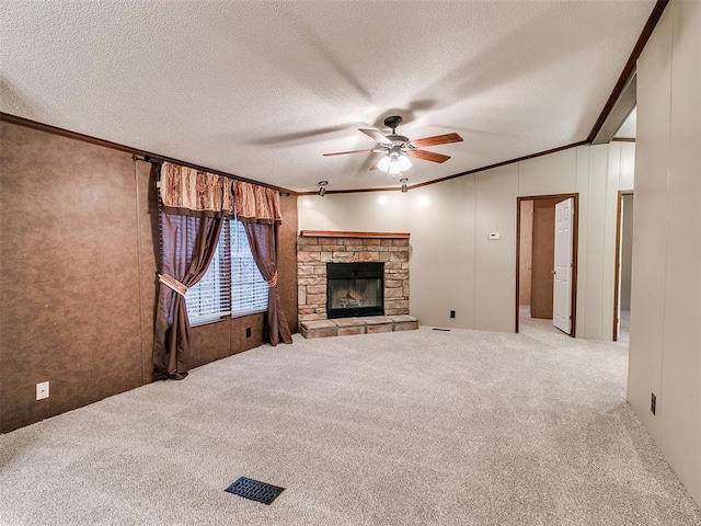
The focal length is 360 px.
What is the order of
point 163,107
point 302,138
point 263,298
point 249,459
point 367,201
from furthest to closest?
1. point 367,201
2. point 263,298
3. point 302,138
4. point 163,107
5. point 249,459

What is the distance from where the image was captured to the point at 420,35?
78.3 inches

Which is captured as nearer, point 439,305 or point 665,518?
point 665,518

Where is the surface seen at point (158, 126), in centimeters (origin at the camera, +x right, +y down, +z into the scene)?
(-159, -113, 296)

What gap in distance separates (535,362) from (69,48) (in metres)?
4.70

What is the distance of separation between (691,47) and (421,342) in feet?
12.8

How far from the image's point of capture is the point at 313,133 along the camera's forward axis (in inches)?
131

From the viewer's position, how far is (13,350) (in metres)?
2.66

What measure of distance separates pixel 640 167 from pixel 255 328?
174 inches

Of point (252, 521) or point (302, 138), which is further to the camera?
point (302, 138)

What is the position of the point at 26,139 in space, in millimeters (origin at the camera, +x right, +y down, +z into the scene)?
(-2448, -932, 2713)

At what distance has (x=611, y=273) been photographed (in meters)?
4.77

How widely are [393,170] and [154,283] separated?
8.72ft

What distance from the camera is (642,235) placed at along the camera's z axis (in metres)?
2.52

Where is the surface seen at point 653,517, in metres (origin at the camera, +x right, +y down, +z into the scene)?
(1.42, 1.19, 1.68)

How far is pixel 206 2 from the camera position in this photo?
1664 millimetres

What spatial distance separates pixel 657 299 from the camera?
7.33ft

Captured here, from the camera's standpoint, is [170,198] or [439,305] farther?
[439,305]

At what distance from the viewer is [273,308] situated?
5004mm

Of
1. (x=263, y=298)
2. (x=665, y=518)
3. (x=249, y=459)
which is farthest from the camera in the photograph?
(x=263, y=298)

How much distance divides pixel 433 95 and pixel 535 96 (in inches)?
34.9

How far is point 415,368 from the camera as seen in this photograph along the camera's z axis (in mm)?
3865

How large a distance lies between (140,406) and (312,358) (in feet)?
5.99
